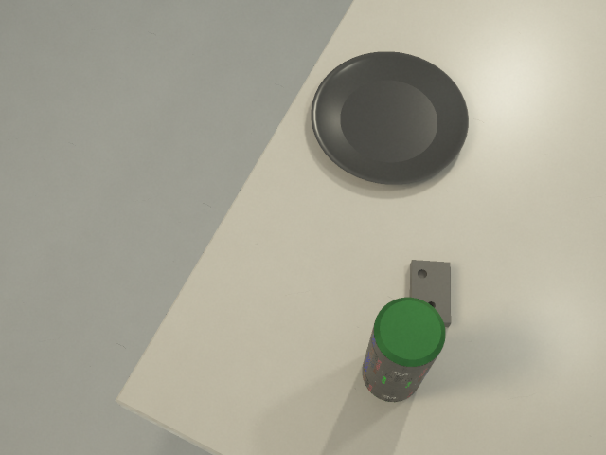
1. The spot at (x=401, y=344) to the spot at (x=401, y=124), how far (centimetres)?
30.5
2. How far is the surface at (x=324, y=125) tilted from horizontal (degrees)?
20
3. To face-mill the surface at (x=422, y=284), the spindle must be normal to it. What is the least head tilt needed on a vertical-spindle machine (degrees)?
0
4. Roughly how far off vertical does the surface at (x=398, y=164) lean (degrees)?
76
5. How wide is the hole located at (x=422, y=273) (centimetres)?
0.9
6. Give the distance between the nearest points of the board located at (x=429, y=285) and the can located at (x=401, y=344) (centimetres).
2.3
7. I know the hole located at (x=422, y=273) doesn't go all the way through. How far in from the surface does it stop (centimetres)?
0.4
